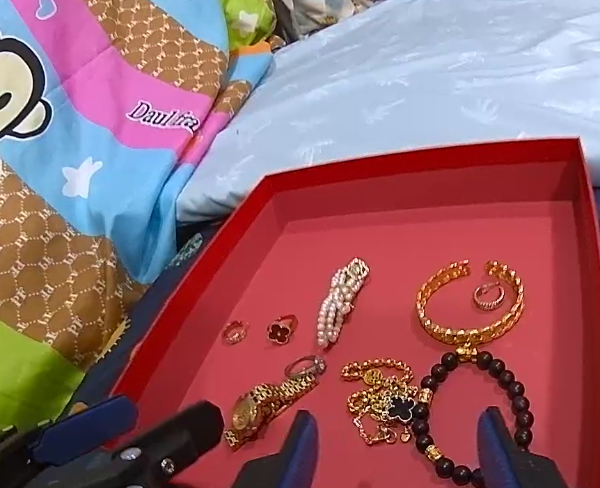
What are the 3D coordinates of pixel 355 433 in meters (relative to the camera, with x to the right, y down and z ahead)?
(0.024, 0.089, 0.190)

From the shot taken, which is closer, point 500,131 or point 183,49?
point 500,131

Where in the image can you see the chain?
[381,404]

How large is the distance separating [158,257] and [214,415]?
1.016 feet

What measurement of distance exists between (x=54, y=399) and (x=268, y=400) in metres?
0.253

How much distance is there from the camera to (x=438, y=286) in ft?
0.780

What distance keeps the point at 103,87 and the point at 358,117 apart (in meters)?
0.382

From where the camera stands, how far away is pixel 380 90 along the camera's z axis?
1.486ft

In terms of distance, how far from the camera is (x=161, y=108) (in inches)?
22.08

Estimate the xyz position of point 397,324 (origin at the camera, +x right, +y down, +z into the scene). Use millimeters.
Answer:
(54, 45, 232)

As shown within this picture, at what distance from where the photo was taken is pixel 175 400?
0.840ft

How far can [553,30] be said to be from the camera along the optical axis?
0.465 metres

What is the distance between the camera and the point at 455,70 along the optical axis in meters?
0.429

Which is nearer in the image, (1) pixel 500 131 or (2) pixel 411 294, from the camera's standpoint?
(2) pixel 411 294

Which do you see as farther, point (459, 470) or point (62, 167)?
point (62, 167)

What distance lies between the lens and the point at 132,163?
48.6 centimetres

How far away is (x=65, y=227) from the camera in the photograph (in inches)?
17.35

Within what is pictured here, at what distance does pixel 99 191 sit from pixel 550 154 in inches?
17.54
